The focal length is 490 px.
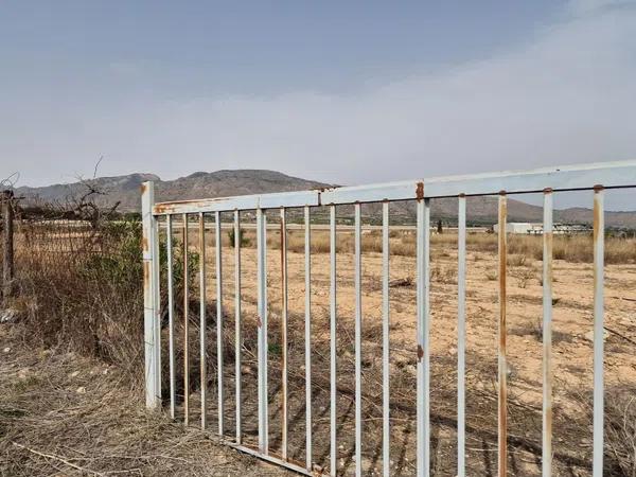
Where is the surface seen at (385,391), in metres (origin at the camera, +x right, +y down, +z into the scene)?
(0.32, 0.74, 2.34)

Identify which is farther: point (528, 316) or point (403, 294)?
point (403, 294)

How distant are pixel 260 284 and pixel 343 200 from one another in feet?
2.88

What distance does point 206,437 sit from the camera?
324 centimetres

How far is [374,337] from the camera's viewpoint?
6074mm

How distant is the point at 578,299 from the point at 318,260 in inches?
437

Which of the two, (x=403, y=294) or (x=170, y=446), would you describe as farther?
(x=403, y=294)

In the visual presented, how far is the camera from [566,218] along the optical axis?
2824mm

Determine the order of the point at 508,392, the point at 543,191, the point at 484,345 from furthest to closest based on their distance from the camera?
the point at 484,345
the point at 508,392
the point at 543,191

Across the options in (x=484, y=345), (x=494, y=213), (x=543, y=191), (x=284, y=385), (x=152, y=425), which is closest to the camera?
(x=543, y=191)

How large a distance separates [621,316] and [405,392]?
6.12 meters

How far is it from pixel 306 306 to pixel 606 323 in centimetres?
682

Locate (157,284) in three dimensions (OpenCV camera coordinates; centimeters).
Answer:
(-117, 33, 353)

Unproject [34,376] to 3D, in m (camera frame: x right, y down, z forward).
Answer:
(-2.54, 1.24, 4.35)

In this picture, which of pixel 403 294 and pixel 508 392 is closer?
pixel 508 392

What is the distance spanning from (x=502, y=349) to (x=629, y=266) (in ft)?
64.3

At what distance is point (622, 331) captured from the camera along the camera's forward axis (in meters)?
7.27

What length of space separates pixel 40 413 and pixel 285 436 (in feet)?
6.65

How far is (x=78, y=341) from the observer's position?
5008mm

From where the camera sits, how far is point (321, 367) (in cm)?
481

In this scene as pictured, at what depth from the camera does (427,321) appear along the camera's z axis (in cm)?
216

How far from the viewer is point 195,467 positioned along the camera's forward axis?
9.54 feet

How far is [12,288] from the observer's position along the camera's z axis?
675 centimetres
